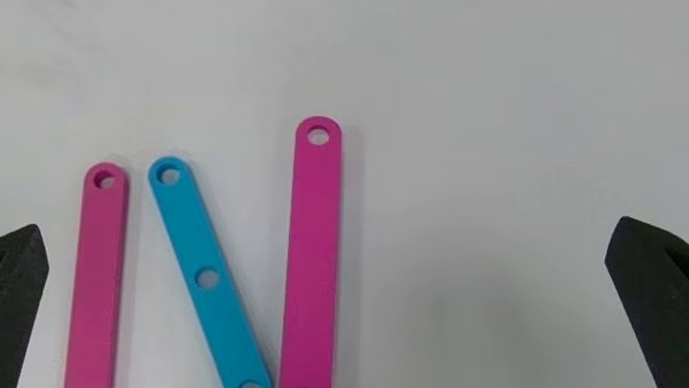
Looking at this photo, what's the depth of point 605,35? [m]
0.362

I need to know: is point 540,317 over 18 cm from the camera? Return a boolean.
True

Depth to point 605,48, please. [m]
0.358

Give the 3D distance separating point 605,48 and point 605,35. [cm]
0.7

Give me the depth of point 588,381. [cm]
28.7

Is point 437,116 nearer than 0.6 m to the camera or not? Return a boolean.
True

